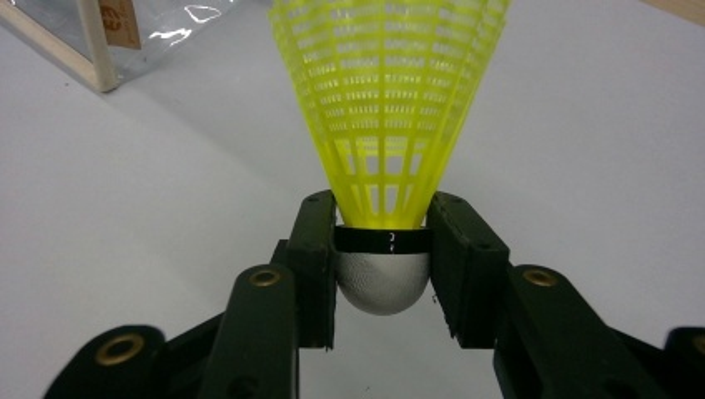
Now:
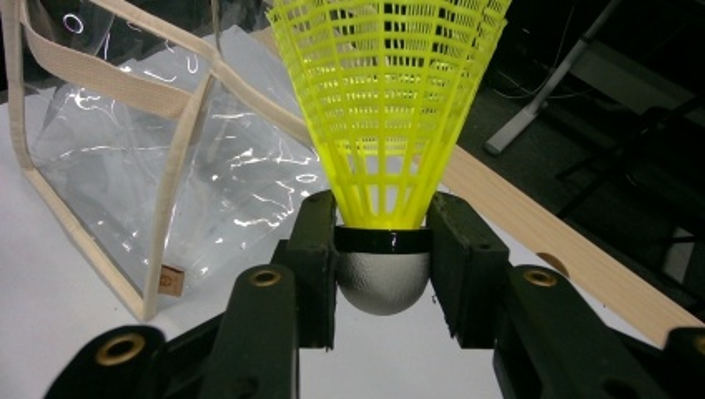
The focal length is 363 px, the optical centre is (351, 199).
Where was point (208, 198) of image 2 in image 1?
out of view
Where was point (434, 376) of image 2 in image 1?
[492, 122]
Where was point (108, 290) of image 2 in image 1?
[54, 67]
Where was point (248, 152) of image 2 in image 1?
out of view
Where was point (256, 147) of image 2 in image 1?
out of view
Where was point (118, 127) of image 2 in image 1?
out of view
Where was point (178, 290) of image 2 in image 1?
[133, 35]
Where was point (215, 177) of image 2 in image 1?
out of view
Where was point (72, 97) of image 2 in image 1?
out of view
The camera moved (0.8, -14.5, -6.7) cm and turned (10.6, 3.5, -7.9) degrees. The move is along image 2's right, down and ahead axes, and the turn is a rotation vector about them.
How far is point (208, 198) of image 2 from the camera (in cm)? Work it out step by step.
Same point in image 1: out of view, so can't triangulate
Depth by eye ≈ 36.7 cm
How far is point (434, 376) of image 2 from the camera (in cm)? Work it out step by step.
Same point in image 1: (492, 122)
Lens distortion: small
Corrected for the turn = (492, 122) rotated by (-10.6, -3.5, 7.9) degrees = (469, 209)
Disparity in y = 209 - 376 = -167 px
Pixels from centre = 209 - 199 = 10 px
Depth = (focal length · move down - pixels from centre · move ahead) / disparity = (363 · (-14.5) - 10 · (-6.7)) / (-167) = (-5263.5 - (-67)) / (-167) = -5196.5 / (-167) = 31.1 cm
